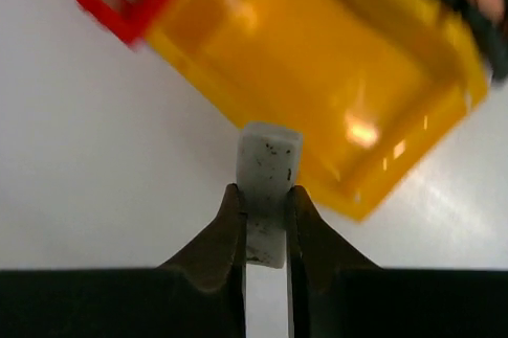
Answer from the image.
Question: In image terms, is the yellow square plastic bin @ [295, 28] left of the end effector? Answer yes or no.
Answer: No.

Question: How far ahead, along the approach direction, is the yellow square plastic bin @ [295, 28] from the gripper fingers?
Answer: 17.1 centimeters.

